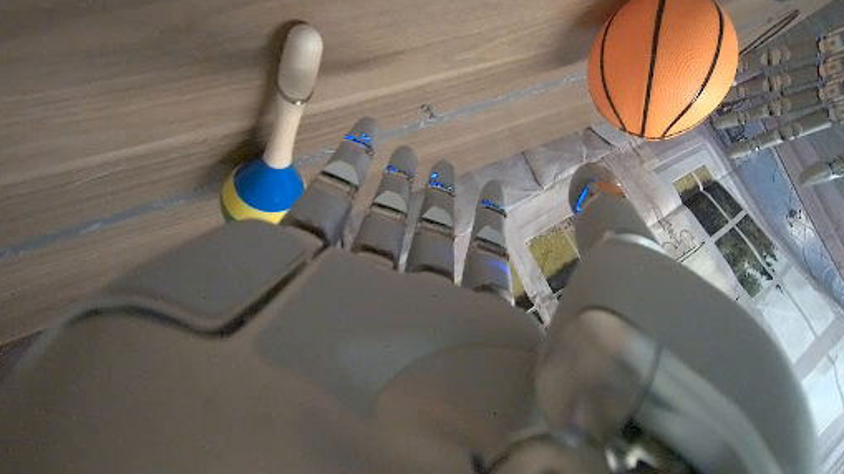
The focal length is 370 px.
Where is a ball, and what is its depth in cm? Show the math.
Pixel: (664, 57)
Edges: (614, 14), (710, 110)
Size in the image = √((710 − 614)² + (110 − 14)²) = 136 px
Actual size ≈ 10.0 cm
Distance = focal length × actual size / size in the image = 370 × 10.0 / 136 = 27.2 cm
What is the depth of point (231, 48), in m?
0.178
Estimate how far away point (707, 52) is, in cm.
26.1
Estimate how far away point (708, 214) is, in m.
0.750
